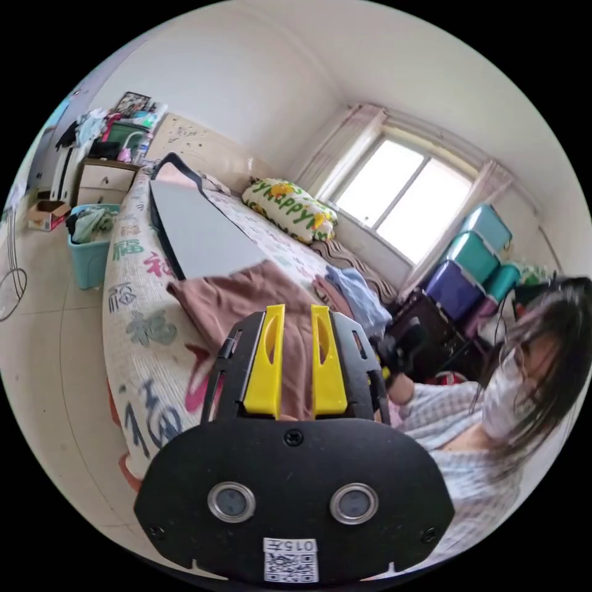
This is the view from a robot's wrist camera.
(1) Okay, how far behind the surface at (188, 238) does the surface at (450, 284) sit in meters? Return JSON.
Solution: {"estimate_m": 0.51}
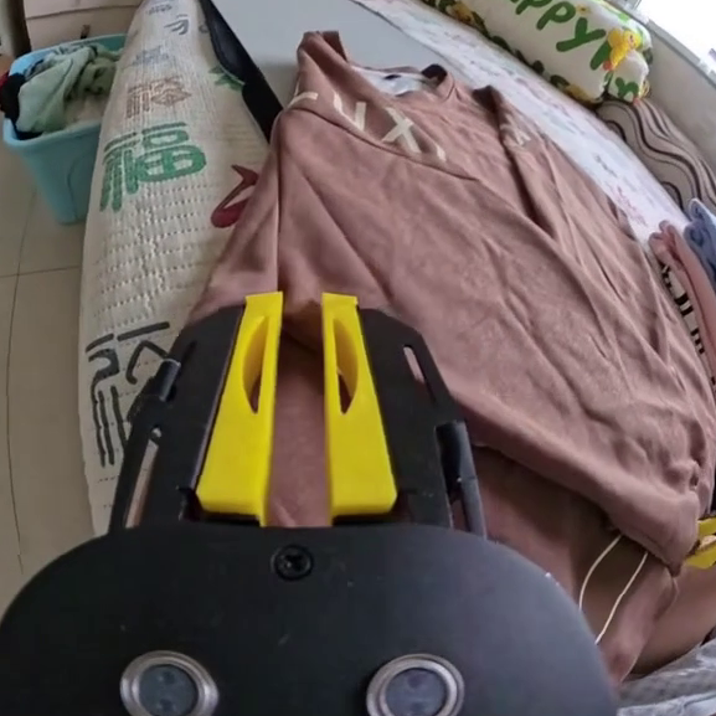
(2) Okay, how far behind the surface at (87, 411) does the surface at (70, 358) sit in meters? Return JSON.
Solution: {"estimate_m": 0.37}
